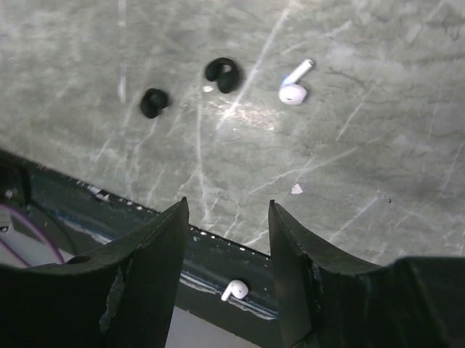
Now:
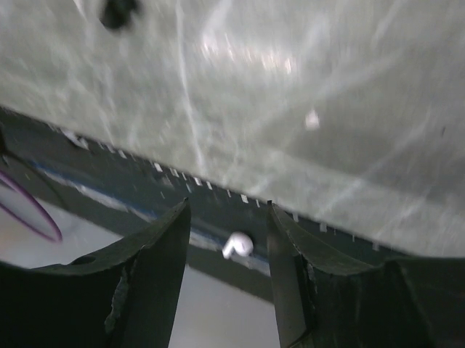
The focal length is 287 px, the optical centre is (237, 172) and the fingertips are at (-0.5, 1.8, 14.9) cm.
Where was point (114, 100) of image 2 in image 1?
[139, 165]
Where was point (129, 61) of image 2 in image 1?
[157, 139]
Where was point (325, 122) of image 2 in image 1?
[306, 192]
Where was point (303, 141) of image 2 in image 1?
[290, 205]
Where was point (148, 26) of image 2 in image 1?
[175, 116]
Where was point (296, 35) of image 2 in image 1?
[285, 131]
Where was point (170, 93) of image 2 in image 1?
[187, 164]
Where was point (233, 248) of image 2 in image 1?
[231, 293]
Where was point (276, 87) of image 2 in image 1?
[270, 165]
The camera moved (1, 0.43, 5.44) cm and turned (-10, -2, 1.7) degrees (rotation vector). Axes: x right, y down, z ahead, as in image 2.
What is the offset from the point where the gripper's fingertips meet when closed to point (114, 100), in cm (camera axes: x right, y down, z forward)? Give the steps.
Same point in image 1: (139, 165)
Lens distortion: small
With the camera's turn undone = (139, 165) rotated by (10, 2, -1.7) degrees = (147, 117)
Shift in x = 147 − 114 = 33 px
Pixels from centre = 147 − 237 = -90 px
Depth = (focal length × move right − pixels from centre × move ahead) / shift = (287 × 1 − (-90) × 5.44) / 33 = (287 − (-489.6)) / 33 = 776.6 / 33 = 23.5 cm
Right of the camera ≈ -10.2 cm
Down from the camera ≈ -6.0 cm
Offset = (right, down, depth) − fingertips = (-10.2, -6.0, 23.5) − (-0.5, 1.8, 14.9) = (-9.7, -7.8, 8.6) cm
Between the fingers? no
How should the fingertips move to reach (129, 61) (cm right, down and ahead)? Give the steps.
Same point in image 1: (157, 139)
Lens distortion: small
With the camera's turn undone = (157, 139) rotated by (10, 2, -1.7) degrees = (163, 90)
Shift in x = 163 − 129 = 34 px
Pixels from centre = 163 − 237 = -74 px
Depth = (focal length × move right − pixels from centre × move ahead) / shift = (287 × 1 − (-74) × 5.44) / 34 = (287 − (-402.56)) / 34 = 689.56 / 34 = 20.3 cm
Right of the camera = (x − centre x) × depth / focal length = (129 − 237) × 20.3 / 287 = -7.6 cm
Down from the camera = (y − centre y) × depth / focal length = (61 − 172) × 20.3 / 287 = -7.9 cm
Offset = (right, down, depth) − fingertips = (-7.6, -7.9, 20.3) − (-0.5, 1.8, 14.9) = (-7.1, -9.7, 5.4) cm
Between the fingers? no
